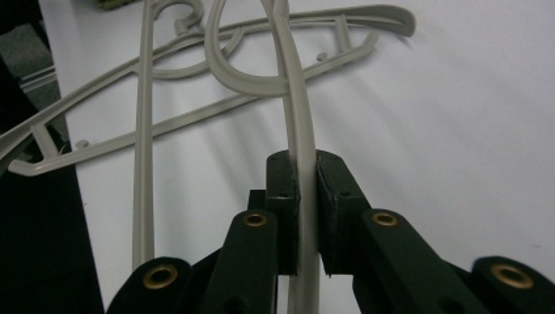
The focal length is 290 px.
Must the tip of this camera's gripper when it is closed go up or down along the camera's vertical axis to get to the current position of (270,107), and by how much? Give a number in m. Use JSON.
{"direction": "up", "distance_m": 0.050}

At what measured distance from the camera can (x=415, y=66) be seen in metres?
0.27

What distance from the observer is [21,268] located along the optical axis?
20.4 centimetres

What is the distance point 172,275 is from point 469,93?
0.28 metres

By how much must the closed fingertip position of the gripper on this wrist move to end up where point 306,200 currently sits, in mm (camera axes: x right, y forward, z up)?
(0, -24, -7)

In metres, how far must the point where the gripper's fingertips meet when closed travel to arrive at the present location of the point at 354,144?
0.13

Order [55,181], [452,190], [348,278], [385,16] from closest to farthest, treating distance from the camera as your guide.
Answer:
[348,278]
[452,190]
[55,181]
[385,16]

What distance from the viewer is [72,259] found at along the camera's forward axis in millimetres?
205

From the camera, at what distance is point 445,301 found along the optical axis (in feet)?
0.15

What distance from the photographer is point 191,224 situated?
209 mm

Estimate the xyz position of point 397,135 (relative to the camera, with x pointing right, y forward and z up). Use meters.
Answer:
(0.099, 0.233, 0.017)

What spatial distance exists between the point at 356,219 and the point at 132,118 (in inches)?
9.69

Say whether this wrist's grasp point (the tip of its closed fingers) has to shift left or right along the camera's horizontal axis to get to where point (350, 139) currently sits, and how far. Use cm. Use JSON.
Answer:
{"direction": "right", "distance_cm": 5.1}

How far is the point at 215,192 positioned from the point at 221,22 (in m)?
0.20

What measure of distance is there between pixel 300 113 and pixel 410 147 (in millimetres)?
160

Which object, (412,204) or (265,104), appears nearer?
(412,204)

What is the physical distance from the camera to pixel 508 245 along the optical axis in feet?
0.62

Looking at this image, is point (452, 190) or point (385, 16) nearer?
point (452, 190)

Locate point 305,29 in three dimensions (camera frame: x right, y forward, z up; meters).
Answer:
(0.030, 0.297, 0.133)

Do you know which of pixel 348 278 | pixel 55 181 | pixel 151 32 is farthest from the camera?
pixel 151 32

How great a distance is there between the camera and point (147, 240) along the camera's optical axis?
0.20m

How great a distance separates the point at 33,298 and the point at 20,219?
2.57 inches

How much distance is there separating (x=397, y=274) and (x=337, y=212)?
0.91 inches

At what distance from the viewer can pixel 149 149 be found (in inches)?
9.38

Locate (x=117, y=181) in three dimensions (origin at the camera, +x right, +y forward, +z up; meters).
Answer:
(-0.130, 0.230, -0.020)

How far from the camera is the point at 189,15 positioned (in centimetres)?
32.0

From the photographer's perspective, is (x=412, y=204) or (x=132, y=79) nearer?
(x=412, y=204)
